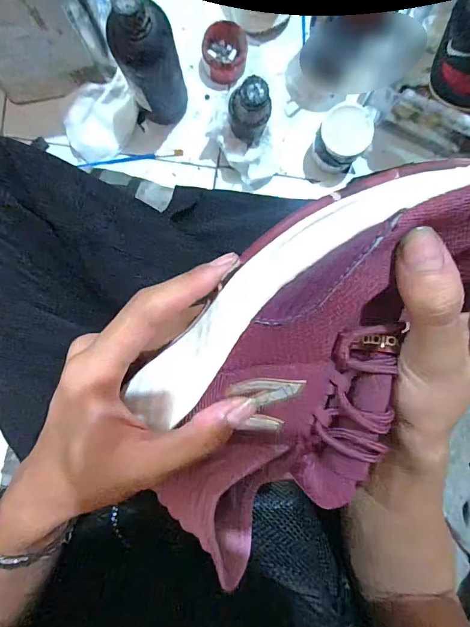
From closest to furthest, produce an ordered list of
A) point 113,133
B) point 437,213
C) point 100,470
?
point 437,213 → point 100,470 → point 113,133

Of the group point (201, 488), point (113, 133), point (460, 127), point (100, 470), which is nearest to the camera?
point (100, 470)

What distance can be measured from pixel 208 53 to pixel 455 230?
0.50 m

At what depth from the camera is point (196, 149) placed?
52.1cm

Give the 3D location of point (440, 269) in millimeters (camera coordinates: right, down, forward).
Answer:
(77, -17, 139)

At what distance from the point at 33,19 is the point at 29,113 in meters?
0.21

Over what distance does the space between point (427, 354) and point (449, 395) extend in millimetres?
30

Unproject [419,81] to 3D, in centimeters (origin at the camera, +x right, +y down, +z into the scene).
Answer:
(23.1, -29.0, 46.7)

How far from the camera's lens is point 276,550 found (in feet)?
0.94

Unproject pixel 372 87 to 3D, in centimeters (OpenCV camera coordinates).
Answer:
(18.6, -30.5, 50.3)

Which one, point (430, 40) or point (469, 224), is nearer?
point (469, 224)

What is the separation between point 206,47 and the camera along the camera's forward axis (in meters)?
0.49

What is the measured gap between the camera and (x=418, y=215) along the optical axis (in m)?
0.13

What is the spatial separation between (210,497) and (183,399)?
2.40 inches

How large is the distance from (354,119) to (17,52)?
1.314 ft

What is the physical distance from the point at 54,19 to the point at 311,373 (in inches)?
17.88

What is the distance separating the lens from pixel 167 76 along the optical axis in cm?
42.9

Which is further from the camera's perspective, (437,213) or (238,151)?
(238,151)

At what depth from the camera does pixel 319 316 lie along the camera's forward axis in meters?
0.15

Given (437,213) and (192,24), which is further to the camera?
(192,24)

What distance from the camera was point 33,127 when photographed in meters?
0.58

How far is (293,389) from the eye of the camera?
0.596ft

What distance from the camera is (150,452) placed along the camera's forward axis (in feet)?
0.57
